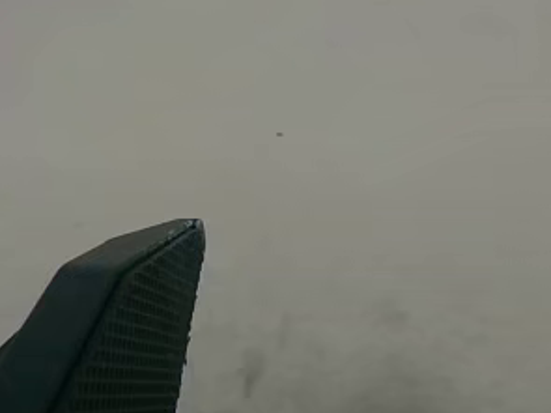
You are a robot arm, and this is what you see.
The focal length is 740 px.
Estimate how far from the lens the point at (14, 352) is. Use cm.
7.1 cm

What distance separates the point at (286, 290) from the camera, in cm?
18.7 cm

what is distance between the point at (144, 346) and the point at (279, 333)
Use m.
0.096 m

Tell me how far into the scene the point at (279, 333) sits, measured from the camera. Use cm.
17.7 cm

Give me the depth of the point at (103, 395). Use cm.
7.3 cm

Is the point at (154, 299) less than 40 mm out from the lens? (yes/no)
no

